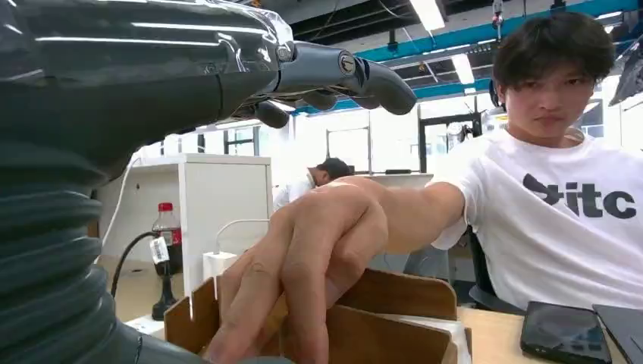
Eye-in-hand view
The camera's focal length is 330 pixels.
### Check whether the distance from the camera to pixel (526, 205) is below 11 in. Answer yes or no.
no

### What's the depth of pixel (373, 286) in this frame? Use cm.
roughly 21.7 cm

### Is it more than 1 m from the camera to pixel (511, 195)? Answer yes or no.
no

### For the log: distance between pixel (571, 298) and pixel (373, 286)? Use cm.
roughly 59.4 cm

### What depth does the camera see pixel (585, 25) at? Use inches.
roughly 21.1 in

